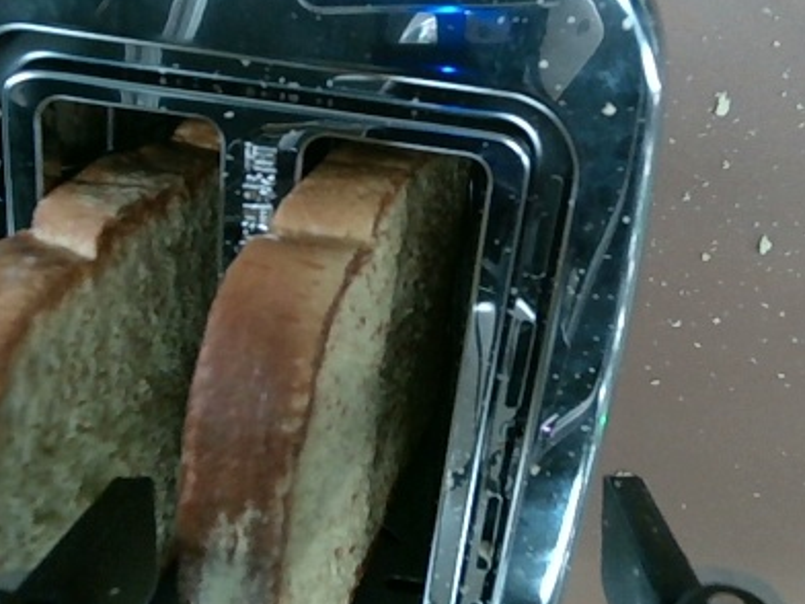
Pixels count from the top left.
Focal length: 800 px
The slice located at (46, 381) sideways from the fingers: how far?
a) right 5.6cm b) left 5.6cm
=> b) left 5.6cm
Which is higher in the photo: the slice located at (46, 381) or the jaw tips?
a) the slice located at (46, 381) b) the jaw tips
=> a) the slice located at (46, 381)
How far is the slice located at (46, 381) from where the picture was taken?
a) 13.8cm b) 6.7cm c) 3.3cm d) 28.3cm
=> a) 13.8cm
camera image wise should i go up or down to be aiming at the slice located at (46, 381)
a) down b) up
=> b) up
